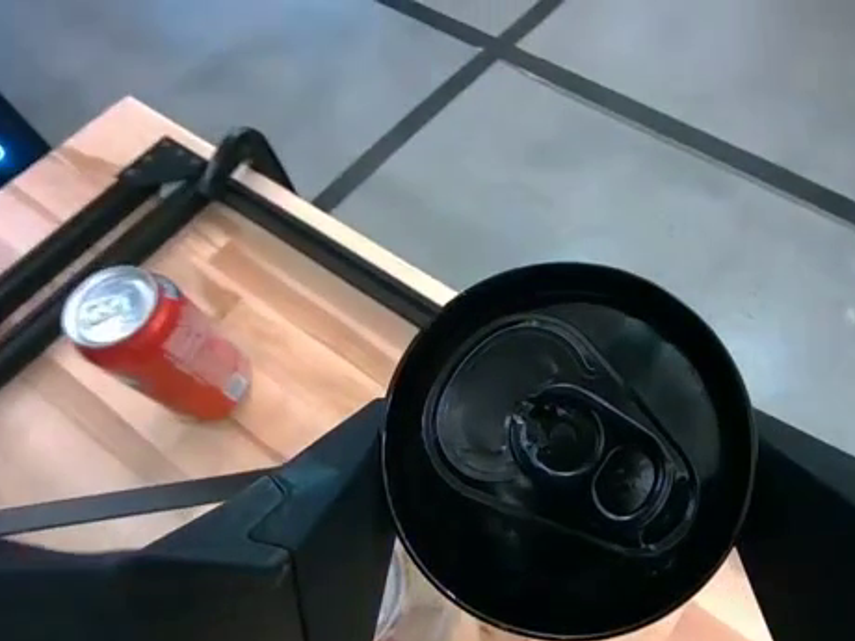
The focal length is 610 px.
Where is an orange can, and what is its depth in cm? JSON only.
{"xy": [138, 327], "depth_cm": 34.5}
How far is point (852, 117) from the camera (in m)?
1.61
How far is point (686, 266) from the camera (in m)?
1.42
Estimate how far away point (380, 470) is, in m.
0.09
